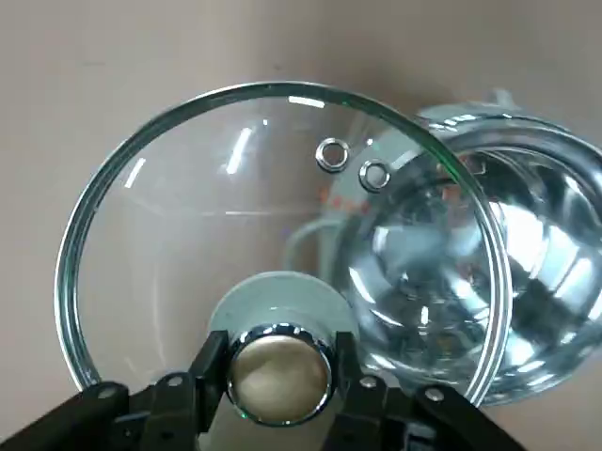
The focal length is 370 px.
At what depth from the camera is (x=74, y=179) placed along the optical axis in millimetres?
391

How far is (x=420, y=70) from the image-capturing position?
0.356m

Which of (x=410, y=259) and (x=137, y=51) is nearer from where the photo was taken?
(x=410, y=259)

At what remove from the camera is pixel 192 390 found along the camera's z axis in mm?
104

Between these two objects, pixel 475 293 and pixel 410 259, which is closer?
pixel 475 293

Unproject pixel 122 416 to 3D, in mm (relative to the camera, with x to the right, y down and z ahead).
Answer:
(-49, 51, 99)

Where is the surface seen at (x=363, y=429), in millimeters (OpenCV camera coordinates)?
(13, 44, 79)

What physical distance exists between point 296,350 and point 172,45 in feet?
1.109

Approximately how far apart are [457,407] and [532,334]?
310mm

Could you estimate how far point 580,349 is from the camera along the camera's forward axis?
1.106ft

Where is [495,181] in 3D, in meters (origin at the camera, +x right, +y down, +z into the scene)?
(0.171, -0.043, 0.321)

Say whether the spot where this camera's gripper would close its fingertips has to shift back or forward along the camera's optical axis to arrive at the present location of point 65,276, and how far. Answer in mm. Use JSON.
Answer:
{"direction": "forward", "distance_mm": 28}

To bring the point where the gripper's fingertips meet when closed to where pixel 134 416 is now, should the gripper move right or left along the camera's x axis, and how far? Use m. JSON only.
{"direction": "left", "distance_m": 0.038}

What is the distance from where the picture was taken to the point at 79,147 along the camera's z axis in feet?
1.251

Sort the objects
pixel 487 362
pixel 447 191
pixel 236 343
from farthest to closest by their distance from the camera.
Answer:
1. pixel 447 191
2. pixel 487 362
3. pixel 236 343

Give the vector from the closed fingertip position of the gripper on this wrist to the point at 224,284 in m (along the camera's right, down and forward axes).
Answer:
(-0.061, -0.004, 0.165)

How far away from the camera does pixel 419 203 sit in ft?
0.806

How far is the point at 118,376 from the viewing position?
0.227 metres

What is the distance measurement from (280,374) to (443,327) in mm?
172

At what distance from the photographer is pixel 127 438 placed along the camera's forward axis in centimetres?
9.7

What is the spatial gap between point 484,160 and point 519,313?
0.152m

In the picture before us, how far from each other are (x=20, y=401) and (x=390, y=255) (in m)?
0.532

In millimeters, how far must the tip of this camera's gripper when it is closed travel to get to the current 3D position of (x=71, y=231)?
121

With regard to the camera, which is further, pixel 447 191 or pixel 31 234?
pixel 31 234

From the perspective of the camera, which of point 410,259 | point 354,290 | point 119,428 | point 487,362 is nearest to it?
point 119,428

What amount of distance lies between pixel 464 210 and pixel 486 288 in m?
0.057

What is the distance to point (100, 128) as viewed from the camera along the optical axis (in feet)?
1.229
